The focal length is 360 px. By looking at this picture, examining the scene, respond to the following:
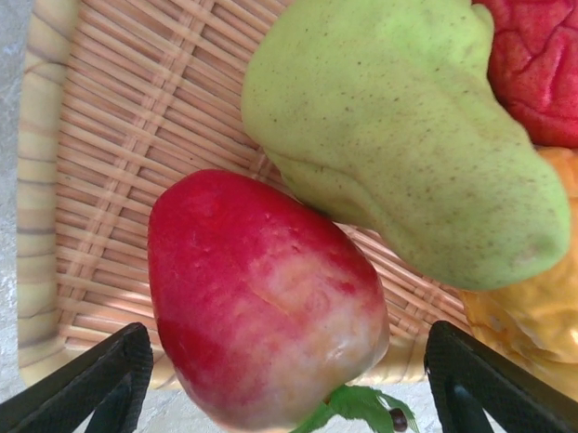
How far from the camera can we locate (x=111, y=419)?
0.081 metres

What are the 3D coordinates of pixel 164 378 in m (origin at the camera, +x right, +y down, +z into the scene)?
(-0.038, 0.049, 0.109)

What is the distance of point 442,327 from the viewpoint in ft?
0.287

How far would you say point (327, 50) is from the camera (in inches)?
2.86

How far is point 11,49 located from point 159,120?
5.2 cm

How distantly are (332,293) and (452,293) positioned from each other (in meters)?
0.074

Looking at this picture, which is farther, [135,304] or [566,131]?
[135,304]

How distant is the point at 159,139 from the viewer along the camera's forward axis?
10.9 centimetres

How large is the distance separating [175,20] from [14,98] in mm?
59

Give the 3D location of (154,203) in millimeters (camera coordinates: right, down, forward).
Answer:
(-40, -4, 107)

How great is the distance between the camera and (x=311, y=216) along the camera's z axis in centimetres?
9.5

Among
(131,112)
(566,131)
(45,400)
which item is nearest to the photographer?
(45,400)

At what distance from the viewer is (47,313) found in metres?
0.098

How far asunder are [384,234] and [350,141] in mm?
19

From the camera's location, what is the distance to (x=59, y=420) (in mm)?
62

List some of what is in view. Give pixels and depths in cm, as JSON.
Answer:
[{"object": "red fruit", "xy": [264, 306], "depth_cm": 8.0}, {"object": "green pear", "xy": [399, 134], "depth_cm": 6.4}, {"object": "woven plate", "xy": [120, 134], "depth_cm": 10.4}]

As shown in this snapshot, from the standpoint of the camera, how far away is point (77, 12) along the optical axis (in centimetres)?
8.9
